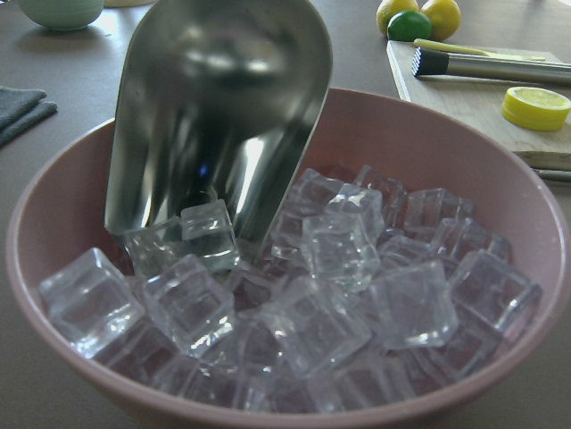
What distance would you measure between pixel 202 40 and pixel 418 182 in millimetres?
137

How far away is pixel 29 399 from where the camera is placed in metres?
0.19

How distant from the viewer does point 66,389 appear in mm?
194

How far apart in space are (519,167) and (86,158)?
19.7cm

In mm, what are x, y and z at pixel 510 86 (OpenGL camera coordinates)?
(262, 152, -482)

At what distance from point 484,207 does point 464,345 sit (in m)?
0.09

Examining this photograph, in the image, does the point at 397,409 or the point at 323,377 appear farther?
the point at 323,377

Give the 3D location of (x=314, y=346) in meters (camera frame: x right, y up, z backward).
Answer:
(0.010, -0.043, -0.139)

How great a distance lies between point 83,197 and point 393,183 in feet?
0.53

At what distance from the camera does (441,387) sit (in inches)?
5.08

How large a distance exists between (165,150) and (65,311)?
97 mm

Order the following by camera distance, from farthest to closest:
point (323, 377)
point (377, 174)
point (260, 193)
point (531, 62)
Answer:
point (531, 62) → point (377, 174) → point (260, 193) → point (323, 377)

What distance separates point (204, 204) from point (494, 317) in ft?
0.43

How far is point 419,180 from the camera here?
23.2 cm

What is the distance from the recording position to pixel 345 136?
0.25 meters

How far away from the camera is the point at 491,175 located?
202 millimetres

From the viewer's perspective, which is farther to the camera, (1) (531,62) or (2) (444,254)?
(1) (531,62)

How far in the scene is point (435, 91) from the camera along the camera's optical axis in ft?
1.53

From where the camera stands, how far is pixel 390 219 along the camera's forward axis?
0.22 meters

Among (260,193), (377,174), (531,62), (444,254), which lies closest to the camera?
(444,254)

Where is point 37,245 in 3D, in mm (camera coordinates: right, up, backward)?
(-94, -11, -156)

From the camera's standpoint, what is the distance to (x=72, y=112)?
426 millimetres
